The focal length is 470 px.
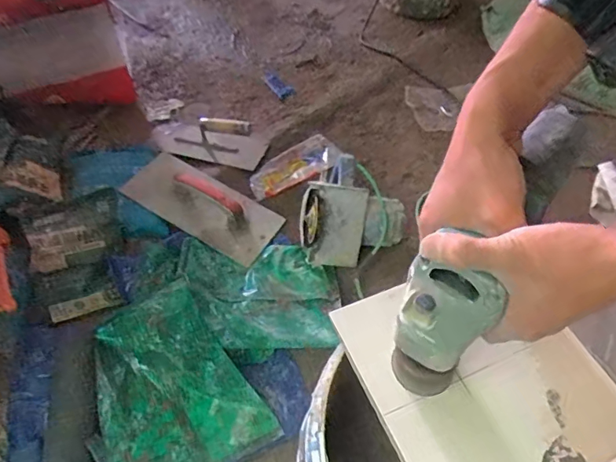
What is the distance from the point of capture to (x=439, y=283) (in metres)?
0.348

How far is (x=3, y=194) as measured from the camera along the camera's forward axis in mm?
891

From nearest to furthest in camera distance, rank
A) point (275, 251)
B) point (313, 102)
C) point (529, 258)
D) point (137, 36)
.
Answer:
1. point (529, 258)
2. point (275, 251)
3. point (313, 102)
4. point (137, 36)

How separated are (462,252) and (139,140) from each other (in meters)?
1.049

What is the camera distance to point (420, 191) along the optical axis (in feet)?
3.519

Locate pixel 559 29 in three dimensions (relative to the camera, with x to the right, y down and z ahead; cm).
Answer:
(17.8, -14.3, 33.5)

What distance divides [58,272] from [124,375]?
0.239 meters

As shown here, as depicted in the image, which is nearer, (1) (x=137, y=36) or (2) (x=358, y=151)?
(2) (x=358, y=151)

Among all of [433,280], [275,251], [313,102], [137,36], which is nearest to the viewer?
[433,280]

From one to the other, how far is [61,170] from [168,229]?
0.989 feet

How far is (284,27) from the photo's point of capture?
1.483m

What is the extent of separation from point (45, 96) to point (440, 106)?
95.1cm

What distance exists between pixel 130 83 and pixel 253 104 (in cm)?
32.3

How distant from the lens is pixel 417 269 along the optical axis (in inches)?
13.97

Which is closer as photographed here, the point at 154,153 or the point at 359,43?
the point at 154,153

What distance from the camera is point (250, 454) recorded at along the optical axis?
2.351 feet

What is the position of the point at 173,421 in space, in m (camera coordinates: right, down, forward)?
(-0.209, 0.296, 0.734)

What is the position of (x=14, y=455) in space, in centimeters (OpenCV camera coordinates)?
(-42.3, 32.4, 68.2)

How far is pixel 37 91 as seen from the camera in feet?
3.483

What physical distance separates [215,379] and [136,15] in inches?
50.38

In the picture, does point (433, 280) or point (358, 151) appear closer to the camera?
point (433, 280)

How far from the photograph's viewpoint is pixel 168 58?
4.502ft

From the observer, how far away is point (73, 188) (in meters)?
1.023
